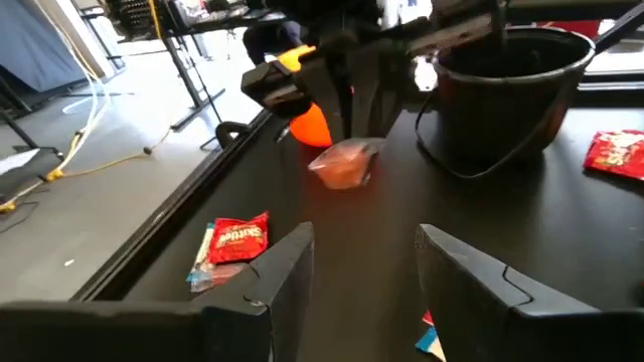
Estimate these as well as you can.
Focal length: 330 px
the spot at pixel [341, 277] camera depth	0.4 meters
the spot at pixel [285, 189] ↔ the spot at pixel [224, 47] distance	3.4 meters
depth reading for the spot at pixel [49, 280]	1.7 meters
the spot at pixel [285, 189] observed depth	0.5 meters
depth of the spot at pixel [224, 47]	3.5 meters
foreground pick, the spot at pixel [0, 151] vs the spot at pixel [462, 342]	the spot at pixel [462, 342]
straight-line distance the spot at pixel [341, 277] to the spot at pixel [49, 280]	2.1 meters
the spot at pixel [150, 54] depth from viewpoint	3.8 meters
